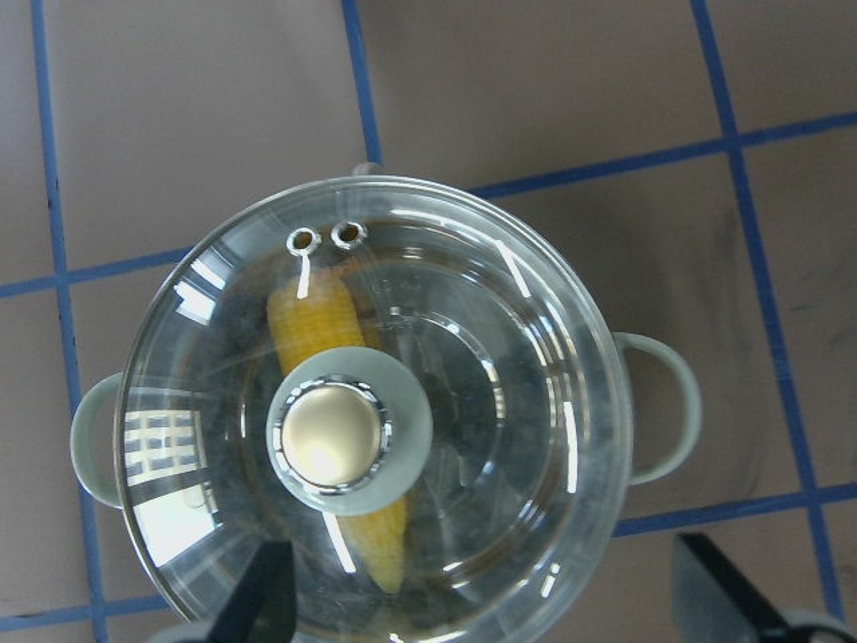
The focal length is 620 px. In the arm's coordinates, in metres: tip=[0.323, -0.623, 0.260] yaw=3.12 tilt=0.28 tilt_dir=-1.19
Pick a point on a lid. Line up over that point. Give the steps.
Lid: at (376, 378)
Going straight down, the gripper lands at: (493, 480)
Offset right in the picture ≈ -0.044 m
Offset up in the picture ≈ 0.050 m
Picture right, in the arm's axes = (cos(yaw), sin(yaw)) = (cos(3.12), sin(3.12)) = (-1.000, 0.022)
Picture up, in the arm's axes = (-sin(yaw), cos(yaw)) = (-0.022, -1.000)
Move = offset right × picture right + offset up × picture up = -0.044 × (-1.000, 0.022) + 0.050 × (-0.022, -1.000) = (0.043, -0.051) m
Target = tip + move = (0.323, -0.623) + (0.043, -0.051) = (0.366, -0.674) m
Distance to move = √(0.043² + (-0.051)²) = 0.067 m
Lined up already (within 0.02 m)? 0.067 ≥ 0.02, so no
